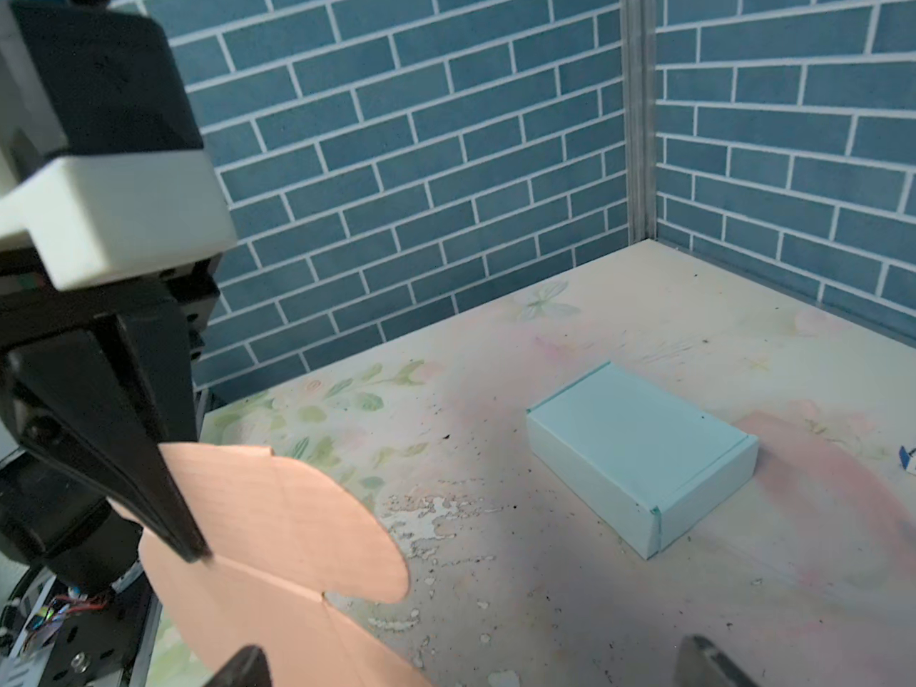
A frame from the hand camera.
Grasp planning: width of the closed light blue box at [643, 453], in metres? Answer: My estimate is 0.150 metres.
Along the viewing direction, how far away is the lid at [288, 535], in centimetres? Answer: About 12.7 centimetres from the camera.
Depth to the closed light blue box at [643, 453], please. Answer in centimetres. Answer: I'd say 37.1 centimetres.
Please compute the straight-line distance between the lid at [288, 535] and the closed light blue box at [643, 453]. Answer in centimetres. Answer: The distance is about 30.6 centimetres.
